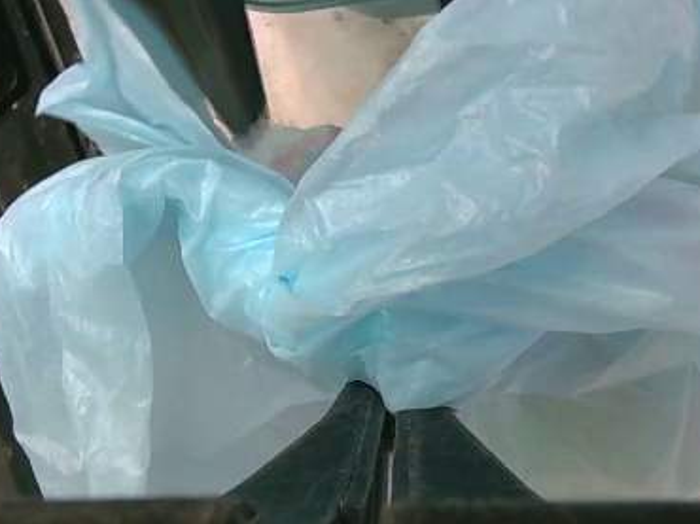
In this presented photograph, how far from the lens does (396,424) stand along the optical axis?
0.349 feet

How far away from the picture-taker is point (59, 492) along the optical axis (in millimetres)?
174

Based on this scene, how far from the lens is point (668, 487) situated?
154mm

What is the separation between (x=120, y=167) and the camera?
0.437 ft

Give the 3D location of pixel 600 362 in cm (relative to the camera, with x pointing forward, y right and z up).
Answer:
(12.8, 4.5, -1.8)

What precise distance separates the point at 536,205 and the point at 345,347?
0.038 m

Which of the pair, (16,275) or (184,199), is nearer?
(184,199)

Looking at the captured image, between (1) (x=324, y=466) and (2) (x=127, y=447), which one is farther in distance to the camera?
(2) (x=127, y=447)

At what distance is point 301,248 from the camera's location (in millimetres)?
110

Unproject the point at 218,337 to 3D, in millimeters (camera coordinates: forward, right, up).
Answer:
(149, -25, -15)

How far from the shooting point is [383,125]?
0.352 feet

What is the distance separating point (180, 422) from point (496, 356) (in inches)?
2.73

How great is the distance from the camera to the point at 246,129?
0.133 meters

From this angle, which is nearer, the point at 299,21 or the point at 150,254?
the point at 150,254

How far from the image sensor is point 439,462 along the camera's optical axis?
0.291 feet

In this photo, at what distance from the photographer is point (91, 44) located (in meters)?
0.147

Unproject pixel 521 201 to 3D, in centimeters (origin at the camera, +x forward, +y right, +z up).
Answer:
(10.0, 2.3, 0.8)

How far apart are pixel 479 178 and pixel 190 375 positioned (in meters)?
0.076

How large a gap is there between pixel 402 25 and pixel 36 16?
26.8 centimetres

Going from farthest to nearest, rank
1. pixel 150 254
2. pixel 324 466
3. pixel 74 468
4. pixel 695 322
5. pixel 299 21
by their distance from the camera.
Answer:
pixel 299 21
pixel 74 468
pixel 150 254
pixel 695 322
pixel 324 466

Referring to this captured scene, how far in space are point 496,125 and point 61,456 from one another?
4.80 inches

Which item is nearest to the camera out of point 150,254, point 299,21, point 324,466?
point 324,466
